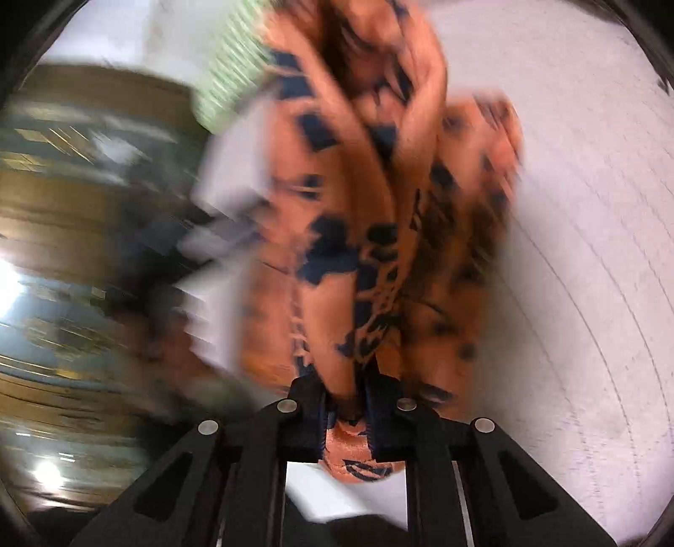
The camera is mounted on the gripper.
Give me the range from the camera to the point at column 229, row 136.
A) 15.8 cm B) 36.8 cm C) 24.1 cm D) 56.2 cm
D) 56.2 cm
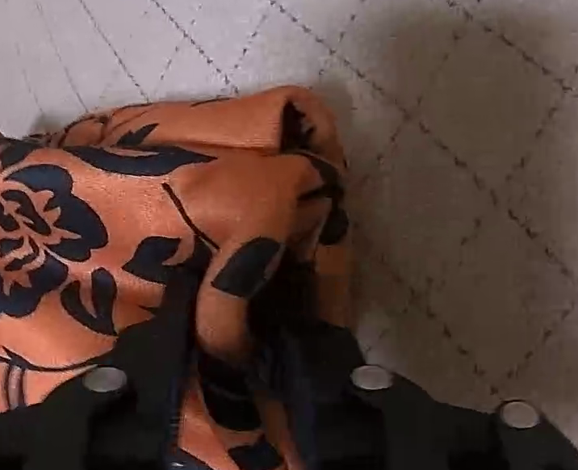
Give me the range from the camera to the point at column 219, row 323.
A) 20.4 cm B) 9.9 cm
B) 9.9 cm
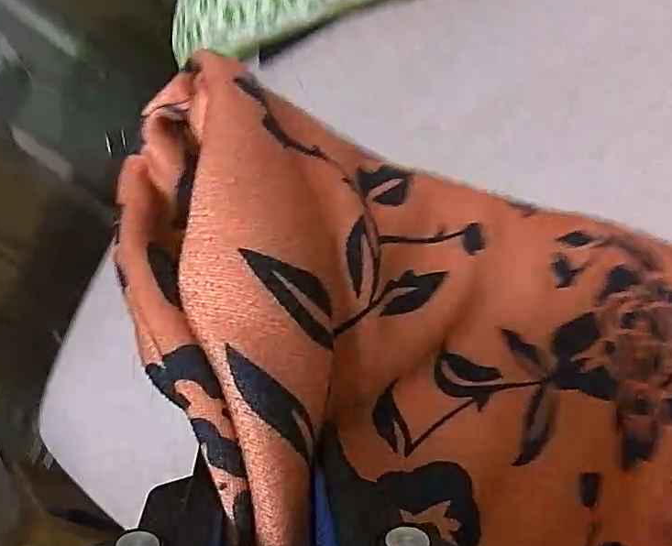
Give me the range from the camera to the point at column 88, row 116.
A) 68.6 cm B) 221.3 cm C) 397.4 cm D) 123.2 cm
D) 123.2 cm
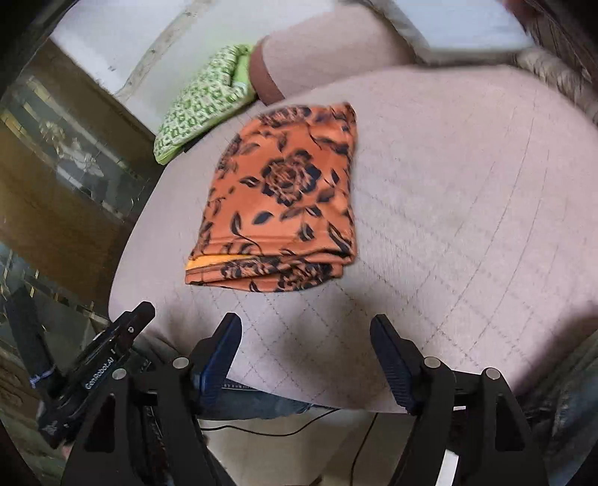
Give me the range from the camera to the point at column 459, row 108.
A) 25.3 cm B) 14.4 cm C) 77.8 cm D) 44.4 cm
A) 25.3 cm
